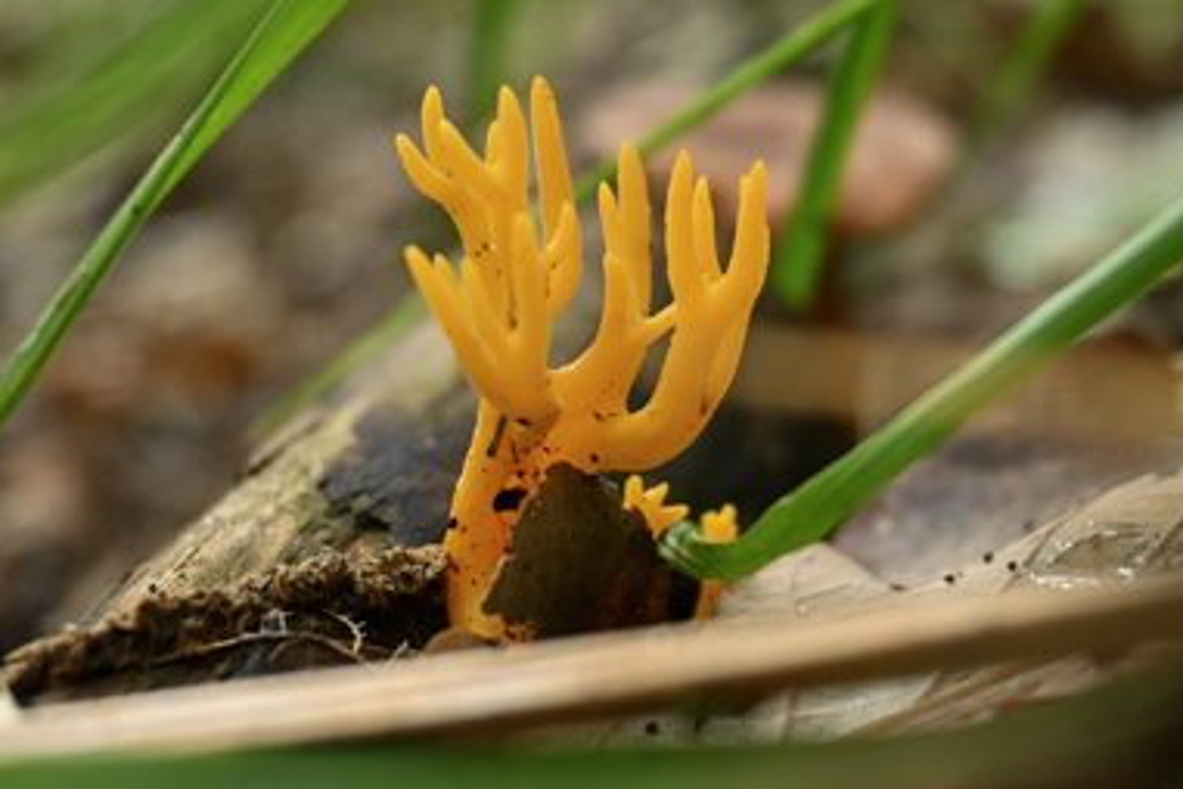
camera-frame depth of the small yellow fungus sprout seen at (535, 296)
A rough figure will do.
Depth: 16cm.
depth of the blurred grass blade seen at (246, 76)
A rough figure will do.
Depth: 15cm.
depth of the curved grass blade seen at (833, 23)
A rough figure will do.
Depth: 19cm.
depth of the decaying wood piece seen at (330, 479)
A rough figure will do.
Depth: 19cm.
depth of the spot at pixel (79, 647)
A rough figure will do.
Depth: 15cm.
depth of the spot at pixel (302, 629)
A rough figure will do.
Depth: 15cm.
